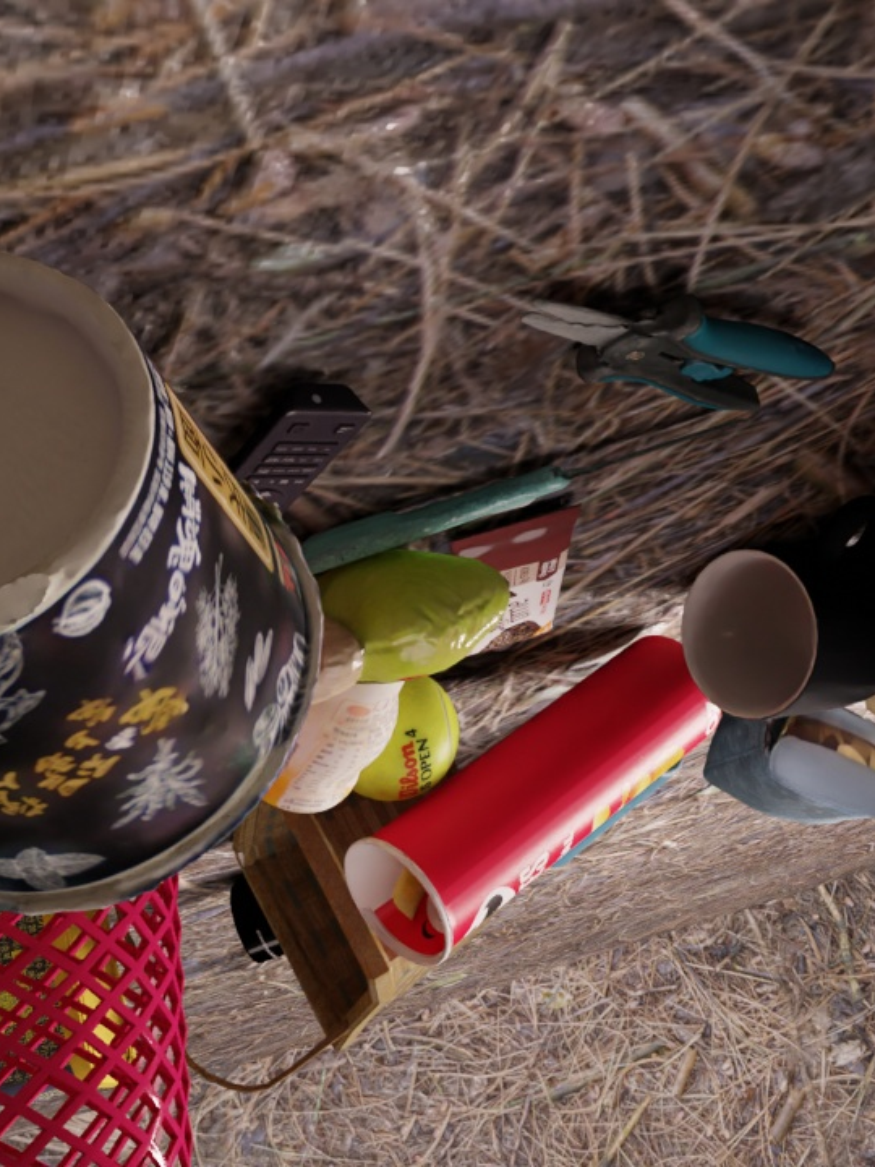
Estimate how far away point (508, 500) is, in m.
0.548
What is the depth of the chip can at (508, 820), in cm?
76.7
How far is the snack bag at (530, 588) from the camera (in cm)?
66.6
